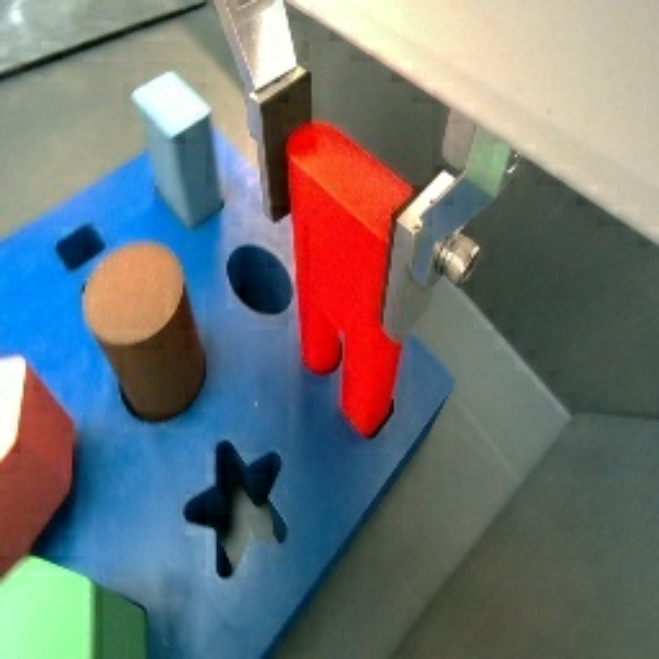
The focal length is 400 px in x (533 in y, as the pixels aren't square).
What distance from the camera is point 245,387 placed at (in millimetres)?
204

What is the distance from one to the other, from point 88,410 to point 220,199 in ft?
0.393

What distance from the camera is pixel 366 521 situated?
0.228 meters

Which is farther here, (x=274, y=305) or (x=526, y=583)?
(x=274, y=305)

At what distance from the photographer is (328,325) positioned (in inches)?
7.11

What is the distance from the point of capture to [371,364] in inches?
6.02

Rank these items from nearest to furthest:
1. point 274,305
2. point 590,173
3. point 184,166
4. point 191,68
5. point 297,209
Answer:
1. point 590,173
2. point 297,209
3. point 184,166
4. point 274,305
5. point 191,68

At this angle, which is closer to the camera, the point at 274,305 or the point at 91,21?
the point at 274,305

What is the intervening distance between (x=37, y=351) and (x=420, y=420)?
0.196m

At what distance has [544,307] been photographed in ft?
0.851

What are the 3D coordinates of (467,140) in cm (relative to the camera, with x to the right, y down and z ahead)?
(3.4, -3.3, 9.3)

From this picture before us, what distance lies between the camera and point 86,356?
0.202 meters

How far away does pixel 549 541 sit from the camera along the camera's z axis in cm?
19.9

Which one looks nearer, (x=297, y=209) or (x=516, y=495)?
(x=297, y=209)

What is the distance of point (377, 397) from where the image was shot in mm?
172

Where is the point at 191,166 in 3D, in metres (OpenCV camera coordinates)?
(-0.073, -0.069, 0.225)

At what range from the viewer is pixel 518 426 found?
258 mm

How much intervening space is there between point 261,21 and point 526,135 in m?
0.091

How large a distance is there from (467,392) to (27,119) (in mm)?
415

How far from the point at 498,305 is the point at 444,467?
3.90 inches

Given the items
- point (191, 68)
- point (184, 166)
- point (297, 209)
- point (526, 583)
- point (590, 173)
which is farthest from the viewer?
point (191, 68)

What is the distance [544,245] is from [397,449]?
5.65 inches

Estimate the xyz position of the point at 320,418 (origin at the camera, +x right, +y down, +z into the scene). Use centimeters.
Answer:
(-0.1, 3.3, 20.0)
